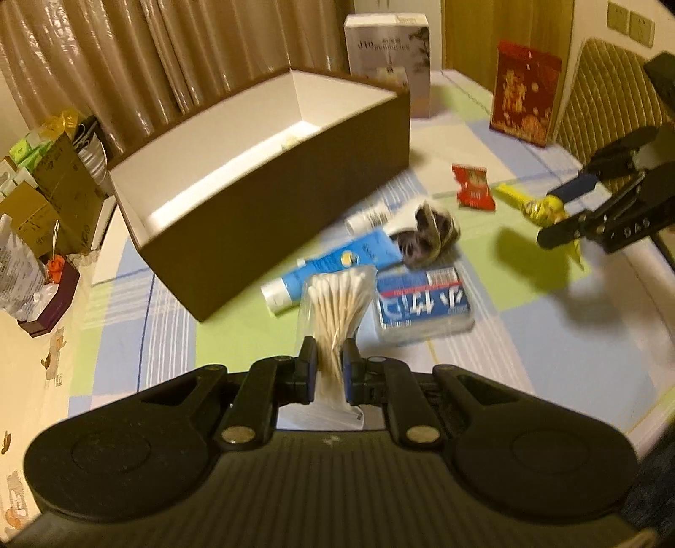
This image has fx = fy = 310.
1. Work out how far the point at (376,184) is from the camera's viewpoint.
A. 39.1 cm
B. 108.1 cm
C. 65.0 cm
A
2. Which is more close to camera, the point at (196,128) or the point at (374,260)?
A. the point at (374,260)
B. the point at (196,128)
A
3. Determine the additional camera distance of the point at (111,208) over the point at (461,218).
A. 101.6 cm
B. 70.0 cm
B
